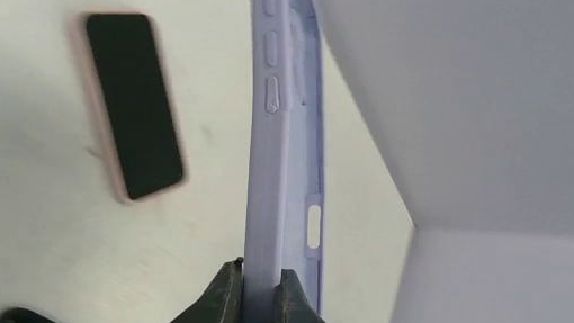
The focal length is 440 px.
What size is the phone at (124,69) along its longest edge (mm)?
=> 143 millimeters.
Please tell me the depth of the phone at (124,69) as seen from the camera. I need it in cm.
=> 34.6 centimeters.
